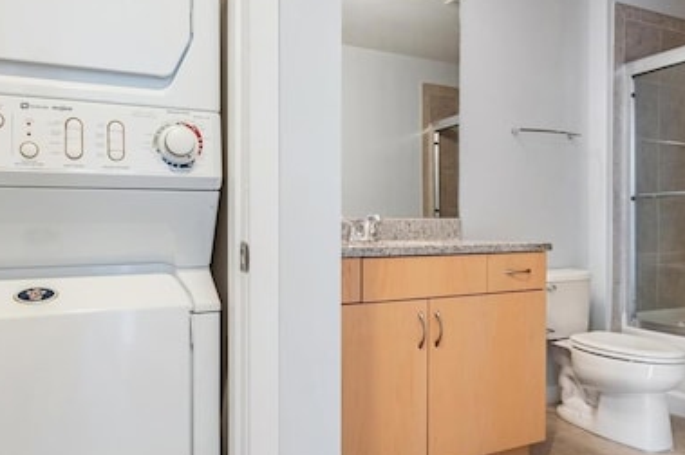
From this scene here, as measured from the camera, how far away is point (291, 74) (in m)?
0.90

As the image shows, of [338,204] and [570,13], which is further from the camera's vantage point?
[570,13]

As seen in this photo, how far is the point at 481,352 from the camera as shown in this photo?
1.80 metres

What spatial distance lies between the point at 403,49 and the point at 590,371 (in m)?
1.63

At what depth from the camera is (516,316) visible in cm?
188

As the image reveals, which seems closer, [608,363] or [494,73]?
[608,363]

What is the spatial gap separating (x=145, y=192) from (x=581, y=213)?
2.62 metres

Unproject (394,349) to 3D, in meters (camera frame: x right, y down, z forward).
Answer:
(0.16, 0.39, 1.61)

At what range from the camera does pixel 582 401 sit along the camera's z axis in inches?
95.5

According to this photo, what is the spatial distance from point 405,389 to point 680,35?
2.84m

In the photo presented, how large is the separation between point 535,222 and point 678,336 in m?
0.91

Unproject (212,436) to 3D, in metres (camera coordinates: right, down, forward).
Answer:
(-0.24, 0.38, 0.90)

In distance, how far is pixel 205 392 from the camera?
2.95ft

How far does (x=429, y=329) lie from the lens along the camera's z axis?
168cm

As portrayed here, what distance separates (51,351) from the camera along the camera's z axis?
0.79 m

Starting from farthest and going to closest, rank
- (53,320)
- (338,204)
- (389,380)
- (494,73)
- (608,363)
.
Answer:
(494,73) → (608,363) → (389,380) → (338,204) → (53,320)

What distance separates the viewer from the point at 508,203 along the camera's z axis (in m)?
2.61

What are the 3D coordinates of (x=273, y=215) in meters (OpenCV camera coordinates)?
(-0.12, -0.02, 0.88)

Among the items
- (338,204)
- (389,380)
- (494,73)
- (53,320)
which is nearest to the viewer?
(53,320)

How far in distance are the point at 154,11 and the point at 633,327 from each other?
286cm

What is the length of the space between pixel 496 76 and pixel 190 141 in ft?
6.84

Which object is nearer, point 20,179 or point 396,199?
point 20,179

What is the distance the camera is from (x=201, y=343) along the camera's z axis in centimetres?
90
